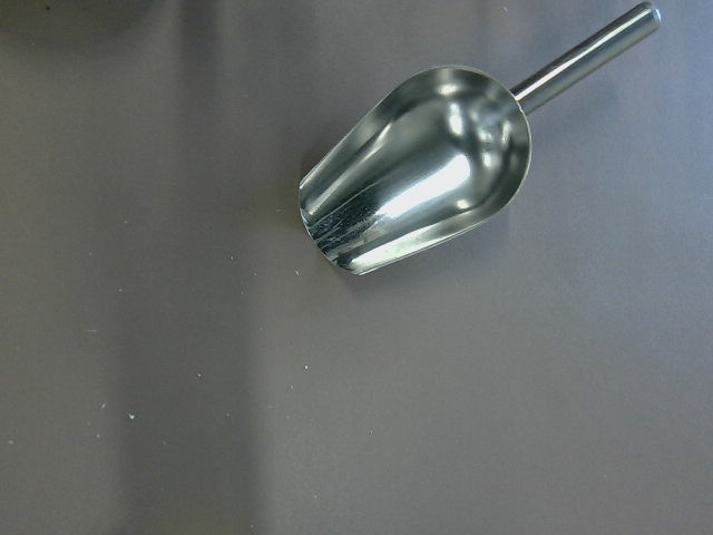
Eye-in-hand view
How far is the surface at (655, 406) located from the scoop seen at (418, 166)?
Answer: 0.233 m
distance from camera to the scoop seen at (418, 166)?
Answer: 0.319 m
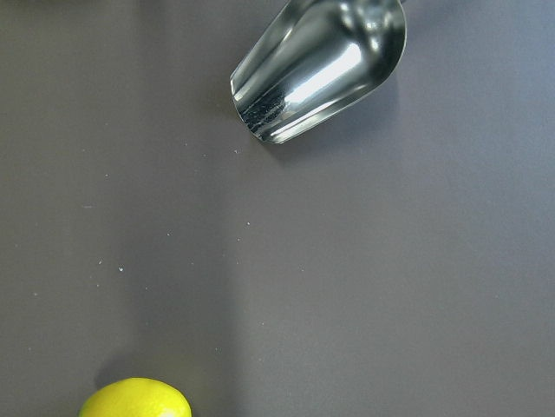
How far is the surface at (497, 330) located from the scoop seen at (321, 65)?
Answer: 0.264 m
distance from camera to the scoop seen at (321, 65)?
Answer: 0.321 m
